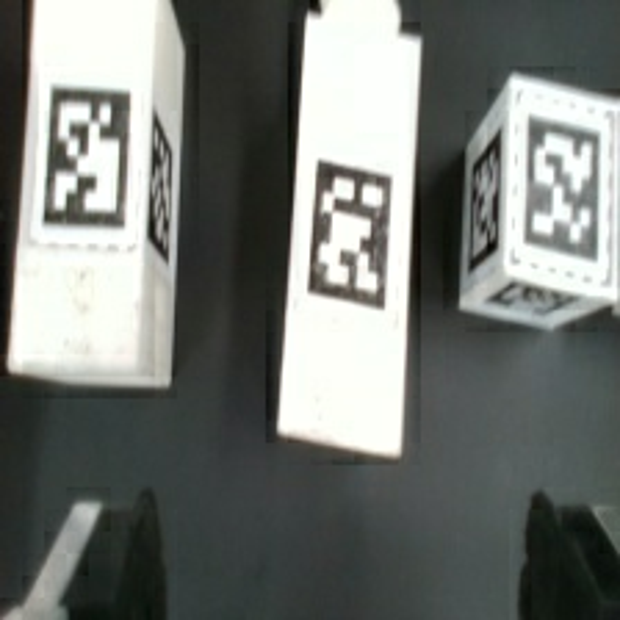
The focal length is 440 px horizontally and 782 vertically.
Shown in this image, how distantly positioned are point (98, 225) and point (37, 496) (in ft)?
0.186

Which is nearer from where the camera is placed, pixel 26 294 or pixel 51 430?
pixel 26 294

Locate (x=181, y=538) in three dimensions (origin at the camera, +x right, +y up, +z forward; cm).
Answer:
(-4.0, -3.9, 13.1)

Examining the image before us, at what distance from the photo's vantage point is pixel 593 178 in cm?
11.6

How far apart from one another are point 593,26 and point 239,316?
5.29 inches

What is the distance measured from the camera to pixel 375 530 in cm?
13.4

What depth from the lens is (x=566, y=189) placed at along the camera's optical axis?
11.5cm

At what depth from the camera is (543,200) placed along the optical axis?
114 mm

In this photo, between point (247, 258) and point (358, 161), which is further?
point (247, 258)

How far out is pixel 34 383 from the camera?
0.133 metres

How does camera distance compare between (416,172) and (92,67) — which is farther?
(416,172)

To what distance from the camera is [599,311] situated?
144 mm

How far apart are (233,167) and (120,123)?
0.039m

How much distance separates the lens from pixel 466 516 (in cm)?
13.6

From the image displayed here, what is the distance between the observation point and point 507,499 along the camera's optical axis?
13.7 cm

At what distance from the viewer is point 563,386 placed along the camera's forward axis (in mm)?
142

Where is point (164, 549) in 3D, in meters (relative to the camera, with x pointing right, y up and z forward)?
(-0.044, -0.041, 0.130)

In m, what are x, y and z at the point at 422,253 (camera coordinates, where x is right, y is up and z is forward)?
(0.035, 0.010, 0.143)

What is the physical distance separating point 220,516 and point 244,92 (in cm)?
7.6

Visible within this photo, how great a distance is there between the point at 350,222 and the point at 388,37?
1.18 inches

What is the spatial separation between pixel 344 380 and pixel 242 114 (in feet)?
0.215
